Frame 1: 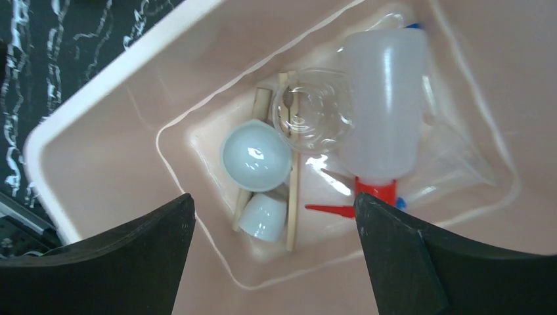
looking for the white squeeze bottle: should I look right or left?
right
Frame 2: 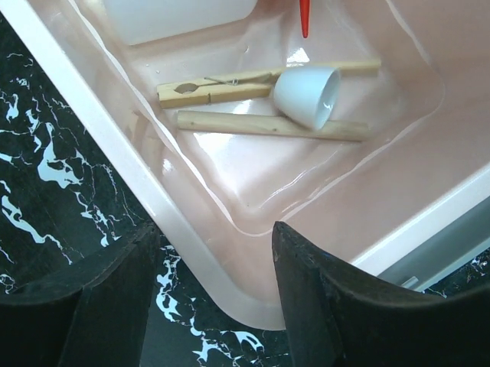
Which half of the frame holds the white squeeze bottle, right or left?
left
